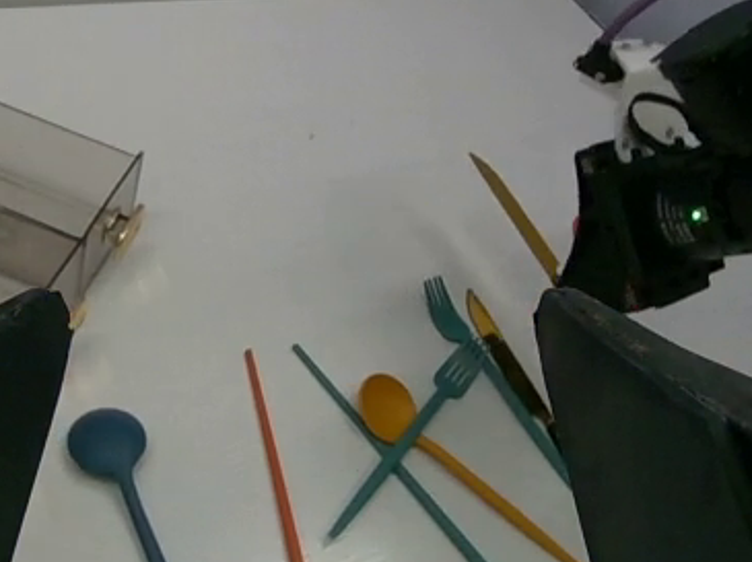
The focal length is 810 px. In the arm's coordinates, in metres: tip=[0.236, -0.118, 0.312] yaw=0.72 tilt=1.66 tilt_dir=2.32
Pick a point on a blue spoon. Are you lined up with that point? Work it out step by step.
Blue spoon: at (108, 441)
Where the gripper would land, going straight down: below the image
Gap right in the image ~ -0.035 m
Gap up in the image ~ 0.127 m
Image right, in the arm's axes = (cos(yaw), sin(yaw)) = (cos(0.72), sin(0.72)) = (0.752, 0.659)
Image up, in the arm's axes = (-sin(yaw), cos(yaw)) = (-0.659, 0.752)
Move = gap right * image right + gap up * image up = -0.035 * (0.752, 0.659) + 0.127 * (-0.659, 0.752) = (-0.110, 0.072) m
Goal = tip + move = (0.236, -0.118) + (-0.110, 0.072) = (0.126, -0.046) m
Distance to move = sqrt((-0.110)**2 + 0.072**2) = 0.131 m
Lined up (within 0.02 m)? 0.131 >= 0.02, so no
